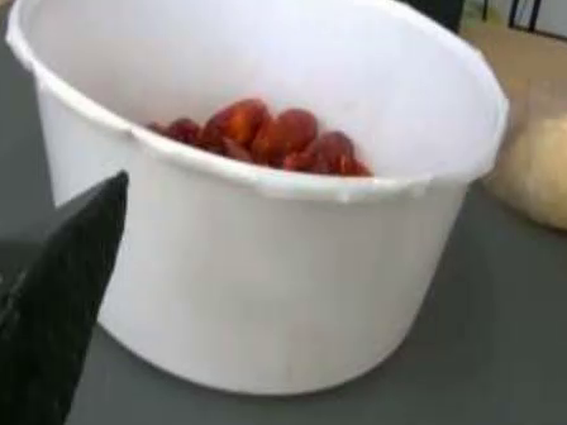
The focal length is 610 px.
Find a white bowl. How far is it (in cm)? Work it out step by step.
Pixel: (265, 281)
Edge pixels: (38, 103), (444, 241)
Span in pixels = sqrt((444 - 38)**2 + (241 - 103)**2) = 429 px
Real span ~ 16.9 cm
Depth = focal length * real span / span in pixels = 610 * 16.9 / 429 = 24.0 cm
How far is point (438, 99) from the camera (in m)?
0.339
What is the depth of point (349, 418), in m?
0.266
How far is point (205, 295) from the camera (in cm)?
23.4
